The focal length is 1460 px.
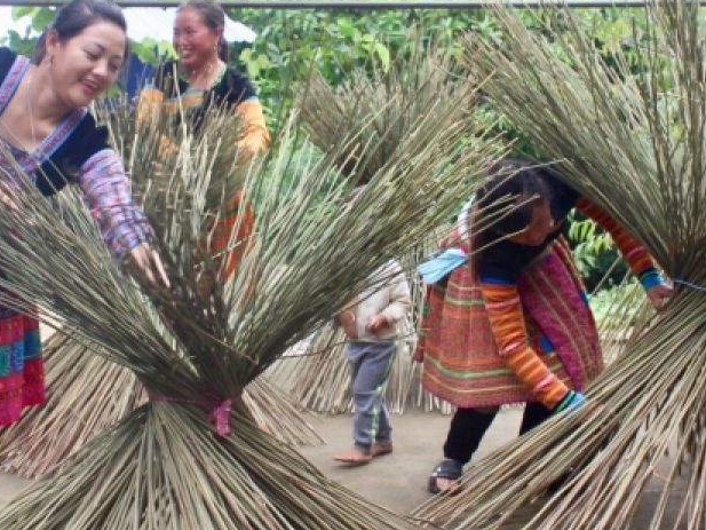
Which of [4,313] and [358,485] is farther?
[358,485]

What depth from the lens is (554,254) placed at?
3773 mm

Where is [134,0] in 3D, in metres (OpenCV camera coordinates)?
(-0.68, -0.82, 4.52)

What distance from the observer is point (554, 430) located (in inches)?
135

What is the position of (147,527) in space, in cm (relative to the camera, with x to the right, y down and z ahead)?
(-36, 46, 258)

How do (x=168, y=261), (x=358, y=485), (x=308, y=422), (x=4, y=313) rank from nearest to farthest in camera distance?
(x=168, y=261) → (x=4, y=313) → (x=358, y=485) → (x=308, y=422)

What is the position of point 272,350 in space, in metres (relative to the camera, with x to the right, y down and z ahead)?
(-0.15, 0.16, 2.72)

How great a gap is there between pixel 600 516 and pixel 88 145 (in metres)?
1.40

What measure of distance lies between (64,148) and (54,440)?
4.48 ft

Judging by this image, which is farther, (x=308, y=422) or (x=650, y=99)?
(x=308, y=422)

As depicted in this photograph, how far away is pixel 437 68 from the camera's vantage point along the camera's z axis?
365cm

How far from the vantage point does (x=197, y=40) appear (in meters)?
3.83

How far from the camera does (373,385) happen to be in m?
4.28

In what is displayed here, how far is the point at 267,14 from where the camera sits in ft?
33.9

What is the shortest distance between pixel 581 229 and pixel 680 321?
14.9ft

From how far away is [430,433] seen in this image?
4678mm

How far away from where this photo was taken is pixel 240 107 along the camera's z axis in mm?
3655

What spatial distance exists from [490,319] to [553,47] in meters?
0.69

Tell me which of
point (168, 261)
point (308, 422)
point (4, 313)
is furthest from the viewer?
point (308, 422)

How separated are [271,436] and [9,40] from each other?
4882 millimetres

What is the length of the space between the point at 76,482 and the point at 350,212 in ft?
2.30

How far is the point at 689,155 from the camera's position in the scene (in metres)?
3.28

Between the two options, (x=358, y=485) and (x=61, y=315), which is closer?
(x=61, y=315)
